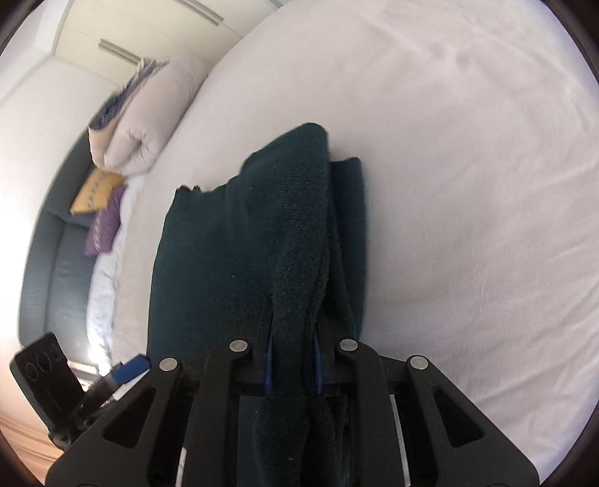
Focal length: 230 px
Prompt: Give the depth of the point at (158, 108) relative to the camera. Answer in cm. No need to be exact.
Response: 76 cm

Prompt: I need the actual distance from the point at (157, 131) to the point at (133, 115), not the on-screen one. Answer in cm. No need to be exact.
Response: 16 cm

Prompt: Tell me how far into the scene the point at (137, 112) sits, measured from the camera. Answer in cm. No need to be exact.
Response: 71 cm

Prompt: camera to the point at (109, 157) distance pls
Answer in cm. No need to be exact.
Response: 90 cm

